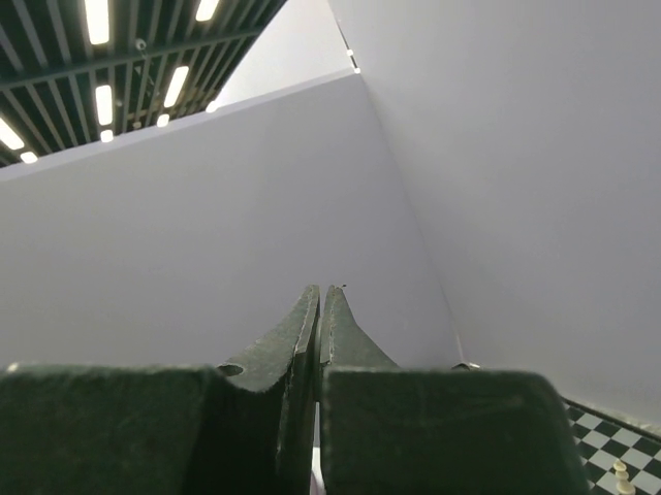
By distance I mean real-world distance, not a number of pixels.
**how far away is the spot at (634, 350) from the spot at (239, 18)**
403.8cm

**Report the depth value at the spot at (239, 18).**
372.2cm

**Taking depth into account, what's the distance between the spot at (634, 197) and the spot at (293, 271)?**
68.2cm

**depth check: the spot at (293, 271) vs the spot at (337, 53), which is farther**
the spot at (337, 53)

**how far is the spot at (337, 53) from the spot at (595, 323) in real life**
94.1cm

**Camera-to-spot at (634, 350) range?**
75.8cm

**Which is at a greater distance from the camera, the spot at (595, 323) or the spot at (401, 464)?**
the spot at (595, 323)

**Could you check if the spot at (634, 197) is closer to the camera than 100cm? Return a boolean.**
true

